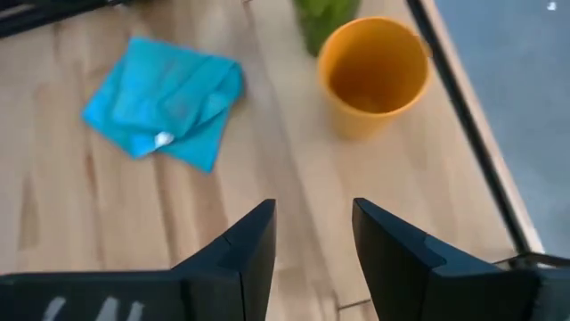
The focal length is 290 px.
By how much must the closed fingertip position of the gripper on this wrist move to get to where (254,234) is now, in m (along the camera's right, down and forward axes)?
(-0.020, 0.000, -0.035)

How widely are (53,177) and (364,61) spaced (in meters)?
0.46

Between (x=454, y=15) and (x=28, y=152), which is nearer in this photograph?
(x=28, y=152)

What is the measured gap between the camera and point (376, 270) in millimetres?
84

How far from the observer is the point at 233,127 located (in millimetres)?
409

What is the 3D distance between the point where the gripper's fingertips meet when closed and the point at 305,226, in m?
0.27

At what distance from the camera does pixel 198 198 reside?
39.4cm

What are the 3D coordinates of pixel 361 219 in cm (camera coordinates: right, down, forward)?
(2.3, 1.9, 9.5)

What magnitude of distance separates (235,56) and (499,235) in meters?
0.41

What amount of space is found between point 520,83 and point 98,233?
1534 mm

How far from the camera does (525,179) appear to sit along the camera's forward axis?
1.13 m

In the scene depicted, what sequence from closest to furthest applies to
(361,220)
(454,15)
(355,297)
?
1. (361,220)
2. (355,297)
3. (454,15)

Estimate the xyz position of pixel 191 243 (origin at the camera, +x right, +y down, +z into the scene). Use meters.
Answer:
(-0.132, 0.109, 0.383)

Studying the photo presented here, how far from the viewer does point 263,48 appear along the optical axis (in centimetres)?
38.0

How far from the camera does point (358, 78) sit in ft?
1.03

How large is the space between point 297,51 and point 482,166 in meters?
0.26

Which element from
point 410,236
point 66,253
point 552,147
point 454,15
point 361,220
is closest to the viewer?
point 410,236

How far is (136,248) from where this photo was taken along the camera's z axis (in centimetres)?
38.9

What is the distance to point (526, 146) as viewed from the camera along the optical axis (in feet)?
3.80

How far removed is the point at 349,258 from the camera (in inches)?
12.53

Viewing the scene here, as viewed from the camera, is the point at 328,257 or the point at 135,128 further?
the point at 135,128

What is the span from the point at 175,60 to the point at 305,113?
0.22m

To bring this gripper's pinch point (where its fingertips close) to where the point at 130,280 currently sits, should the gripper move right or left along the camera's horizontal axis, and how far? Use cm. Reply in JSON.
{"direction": "left", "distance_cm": 3.0}

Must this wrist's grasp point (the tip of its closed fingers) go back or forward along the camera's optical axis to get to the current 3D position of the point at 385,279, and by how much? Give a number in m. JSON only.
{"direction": "back", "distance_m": 0.031}

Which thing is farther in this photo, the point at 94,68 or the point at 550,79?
the point at 550,79

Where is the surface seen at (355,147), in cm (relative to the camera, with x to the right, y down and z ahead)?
(7.5, -1.6, 33.9)

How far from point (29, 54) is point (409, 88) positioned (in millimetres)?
589
